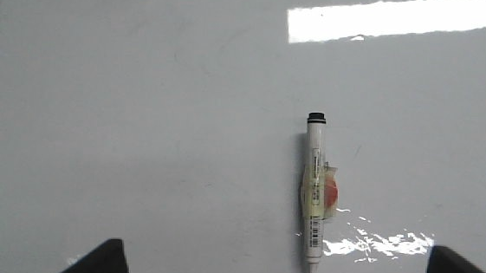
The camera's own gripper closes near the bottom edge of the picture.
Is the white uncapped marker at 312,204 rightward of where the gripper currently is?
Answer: Yes.
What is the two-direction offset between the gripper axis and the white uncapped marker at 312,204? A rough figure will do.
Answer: It's 1 inch to the right and 3 inches down.
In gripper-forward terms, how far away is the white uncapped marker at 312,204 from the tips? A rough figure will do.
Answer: Around 8 inches to go.
